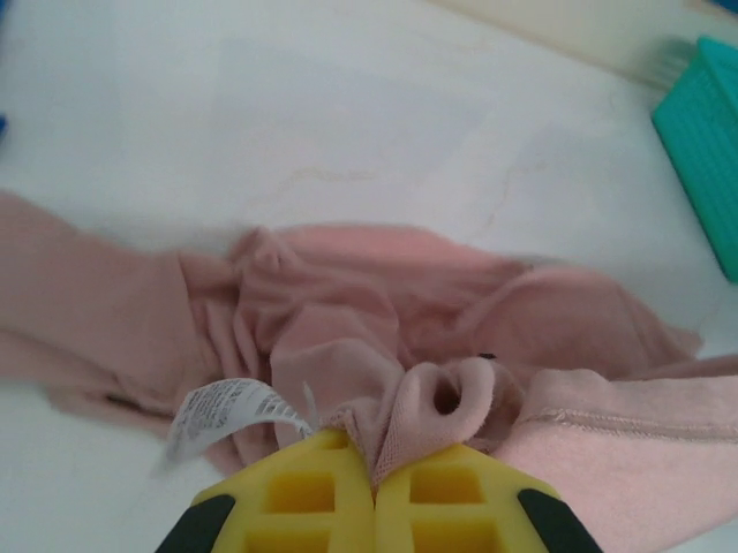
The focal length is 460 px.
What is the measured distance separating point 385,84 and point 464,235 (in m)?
0.17

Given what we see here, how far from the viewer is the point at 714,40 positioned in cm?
59.2

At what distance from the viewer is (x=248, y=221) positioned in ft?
1.05

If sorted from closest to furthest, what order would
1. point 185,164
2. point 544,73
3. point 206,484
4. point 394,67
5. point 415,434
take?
point 415,434 → point 206,484 → point 185,164 → point 394,67 → point 544,73

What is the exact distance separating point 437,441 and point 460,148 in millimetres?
408

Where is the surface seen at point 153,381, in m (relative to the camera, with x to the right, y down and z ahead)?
(-0.118, 0.058, 0.248)

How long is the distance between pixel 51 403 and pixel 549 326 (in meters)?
0.35

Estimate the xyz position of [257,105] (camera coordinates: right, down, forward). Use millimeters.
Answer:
(-91, -138, 366)

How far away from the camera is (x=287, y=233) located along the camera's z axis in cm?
32.9

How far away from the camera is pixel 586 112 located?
569 mm

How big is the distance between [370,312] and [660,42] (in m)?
0.63

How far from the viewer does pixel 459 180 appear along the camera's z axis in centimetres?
42.5

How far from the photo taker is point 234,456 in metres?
0.25

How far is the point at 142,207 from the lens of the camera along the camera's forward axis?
29.5 centimetres

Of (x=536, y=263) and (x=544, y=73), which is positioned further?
(x=544, y=73)

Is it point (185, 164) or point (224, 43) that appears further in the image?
point (224, 43)

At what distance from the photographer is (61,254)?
0.26 meters

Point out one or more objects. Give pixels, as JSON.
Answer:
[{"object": "white care label", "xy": [225, 409]}]
